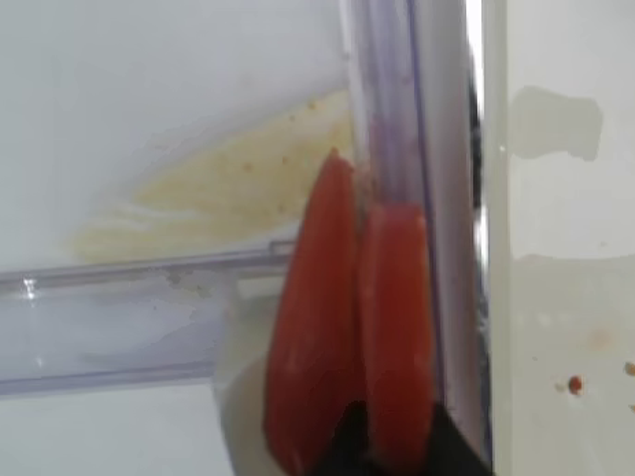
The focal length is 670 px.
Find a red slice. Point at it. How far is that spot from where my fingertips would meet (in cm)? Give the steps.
Where the fingertips would meet: at (399, 452), depth ≈ 12.1 cm
Red slice: at (394, 257), depth ≈ 9.7 cm
Forward = object depth - fingertip depth = 9.7 - 12.1 = -2.4 cm
Right of the fingertips ≈ -0.1 cm
Down from the fingertips ≈ -3.4 cm
Distance = sqrt(forward^2 + right^2 + down^2) = sqrt((-2.4)^2 + (-0.1)^2 + (-3.4)^2) = 4.2 cm
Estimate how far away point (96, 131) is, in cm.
14.8
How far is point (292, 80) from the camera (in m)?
0.143
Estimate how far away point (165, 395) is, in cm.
18.3
